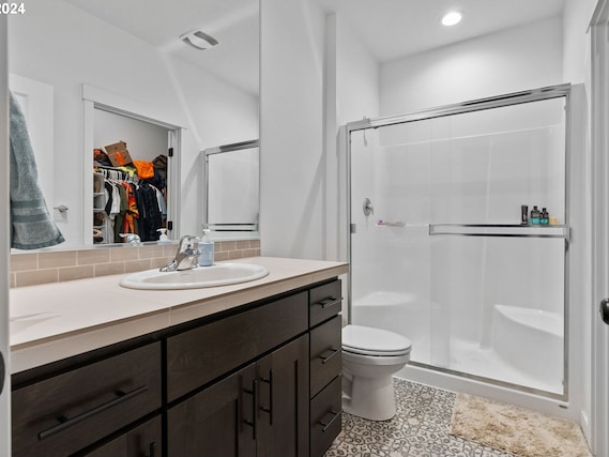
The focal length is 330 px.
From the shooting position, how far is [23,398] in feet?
1.90

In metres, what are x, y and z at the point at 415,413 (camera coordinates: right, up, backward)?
(0.63, -1.05, -1.87)

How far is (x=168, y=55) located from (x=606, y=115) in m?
1.90

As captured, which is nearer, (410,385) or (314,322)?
(314,322)

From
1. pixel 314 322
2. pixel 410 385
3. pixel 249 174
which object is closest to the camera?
pixel 314 322

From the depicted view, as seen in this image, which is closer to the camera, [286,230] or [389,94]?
[286,230]

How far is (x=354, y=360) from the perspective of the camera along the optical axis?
1.77 m

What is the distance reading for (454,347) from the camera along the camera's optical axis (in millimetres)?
2282

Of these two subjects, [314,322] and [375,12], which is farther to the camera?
[375,12]

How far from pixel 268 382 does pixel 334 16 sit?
2431 mm

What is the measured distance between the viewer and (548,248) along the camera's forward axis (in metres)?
1.98

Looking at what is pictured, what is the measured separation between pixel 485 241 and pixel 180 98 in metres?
2.06

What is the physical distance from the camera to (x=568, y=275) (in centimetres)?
179

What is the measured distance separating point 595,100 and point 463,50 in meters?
1.60

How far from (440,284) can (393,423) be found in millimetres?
998

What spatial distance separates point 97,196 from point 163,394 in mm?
781

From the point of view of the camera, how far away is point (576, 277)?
1758mm

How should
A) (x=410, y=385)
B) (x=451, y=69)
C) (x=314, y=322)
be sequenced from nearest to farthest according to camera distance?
(x=314, y=322)
(x=410, y=385)
(x=451, y=69)

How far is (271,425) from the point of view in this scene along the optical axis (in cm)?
111

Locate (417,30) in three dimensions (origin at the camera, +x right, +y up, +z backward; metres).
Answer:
(0.90, 1.57, -2.60)

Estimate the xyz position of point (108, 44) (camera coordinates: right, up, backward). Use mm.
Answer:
(-711, 670, -1245)

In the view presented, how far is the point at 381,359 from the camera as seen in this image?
1.71 meters

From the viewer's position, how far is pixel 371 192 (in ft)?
8.41
